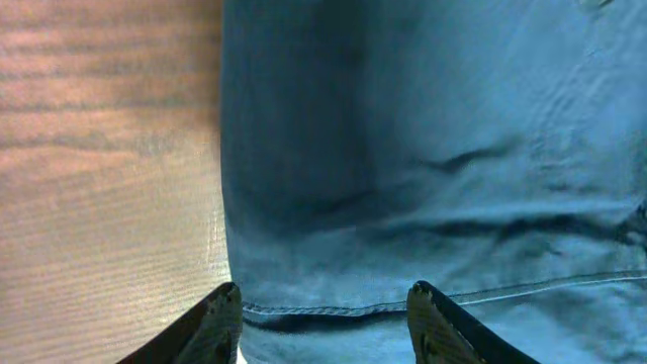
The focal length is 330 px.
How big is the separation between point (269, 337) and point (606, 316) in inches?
8.08

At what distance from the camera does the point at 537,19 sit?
0.157 meters

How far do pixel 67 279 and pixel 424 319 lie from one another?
0.168 meters

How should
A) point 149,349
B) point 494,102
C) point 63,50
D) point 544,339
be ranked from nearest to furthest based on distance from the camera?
point 149,349 → point 63,50 → point 494,102 → point 544,339

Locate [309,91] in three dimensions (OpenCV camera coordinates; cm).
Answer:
(-0.8, -4.2, 15.0)

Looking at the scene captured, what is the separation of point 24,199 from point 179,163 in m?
0.070

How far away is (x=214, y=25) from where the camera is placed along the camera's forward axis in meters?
0.142

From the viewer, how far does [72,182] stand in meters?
0.148

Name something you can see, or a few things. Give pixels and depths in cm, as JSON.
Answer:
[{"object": "shorts", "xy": [425, 152], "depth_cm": 16.7}]

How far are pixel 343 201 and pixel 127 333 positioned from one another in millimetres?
129

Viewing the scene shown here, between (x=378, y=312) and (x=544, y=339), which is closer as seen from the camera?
(x=378, y=312)

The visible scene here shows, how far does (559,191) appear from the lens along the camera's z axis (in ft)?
0.605

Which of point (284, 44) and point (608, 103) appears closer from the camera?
point (284, 44)

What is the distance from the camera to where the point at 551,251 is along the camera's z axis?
19.1 cm

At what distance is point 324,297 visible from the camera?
173 mm

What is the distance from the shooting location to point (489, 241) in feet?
0.604

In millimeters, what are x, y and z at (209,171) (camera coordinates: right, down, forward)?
(-55, -5, 155)

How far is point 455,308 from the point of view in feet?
0.243
